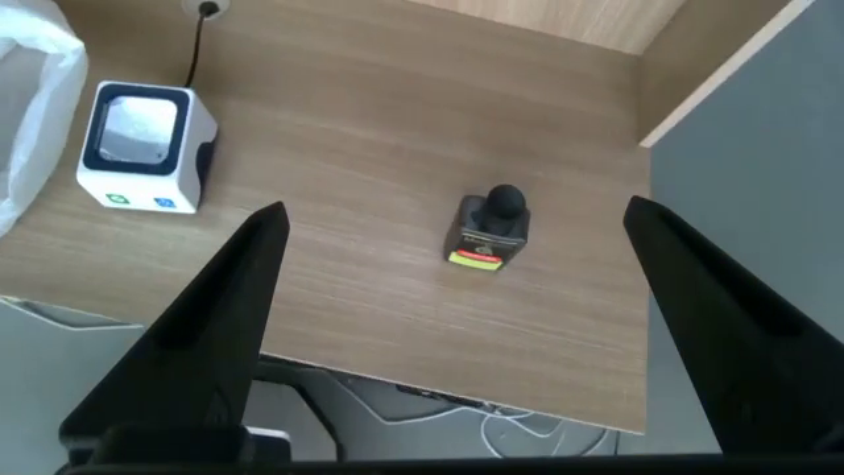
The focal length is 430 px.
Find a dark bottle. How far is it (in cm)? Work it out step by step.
Pixel: (488, 234)
Edges: (455, 218), (528, 234)
Size in the image = √((528 - 455)² + (234 - 218)²) = 75 px
Actual size ≈ 6.6 cm
Depth = focal length × actual size / size in the image = 430 × 6.6 / 75 = 37.8 cm
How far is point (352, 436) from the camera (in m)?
1.030
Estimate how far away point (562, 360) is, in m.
0.443
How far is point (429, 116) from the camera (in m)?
0.531
